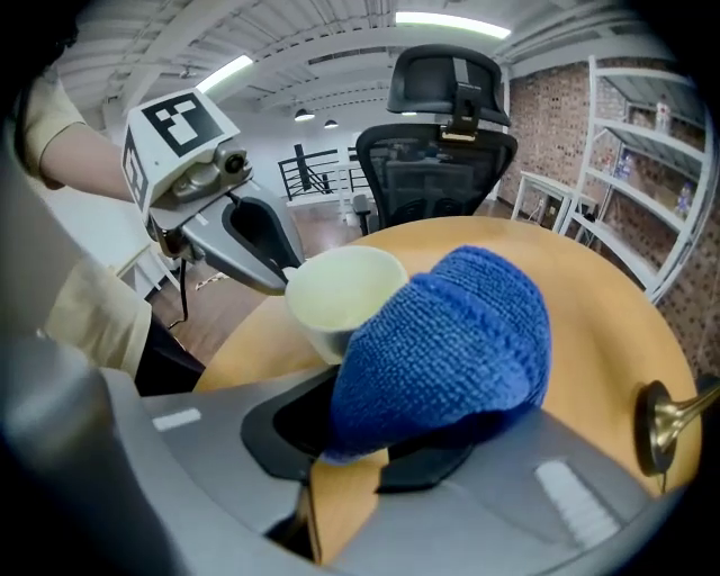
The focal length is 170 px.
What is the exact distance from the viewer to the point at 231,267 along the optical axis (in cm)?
10.9

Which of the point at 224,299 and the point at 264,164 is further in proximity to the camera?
the point at 264,164

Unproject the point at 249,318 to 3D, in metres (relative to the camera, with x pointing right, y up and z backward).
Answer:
(-0.161, -0.050, -0.212)

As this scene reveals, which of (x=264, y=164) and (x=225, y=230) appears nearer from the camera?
(x=225, y=230)

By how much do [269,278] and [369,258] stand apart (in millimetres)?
85

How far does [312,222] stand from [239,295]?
1.670 m

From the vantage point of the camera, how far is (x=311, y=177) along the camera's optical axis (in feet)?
10.832

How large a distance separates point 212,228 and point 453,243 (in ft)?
1.144

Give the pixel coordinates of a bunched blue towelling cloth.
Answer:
(450, 339)

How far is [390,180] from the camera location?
0.499 m

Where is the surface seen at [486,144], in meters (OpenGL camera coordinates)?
(0.351, 0.394, -0.333)

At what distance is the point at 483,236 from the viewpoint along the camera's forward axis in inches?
12.00

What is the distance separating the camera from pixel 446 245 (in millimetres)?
292

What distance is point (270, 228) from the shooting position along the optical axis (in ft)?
0.490

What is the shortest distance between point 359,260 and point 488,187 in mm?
679

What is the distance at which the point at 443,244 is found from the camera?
0.297 m

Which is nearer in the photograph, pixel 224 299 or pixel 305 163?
pixel 224 299

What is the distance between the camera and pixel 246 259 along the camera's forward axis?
0.115m
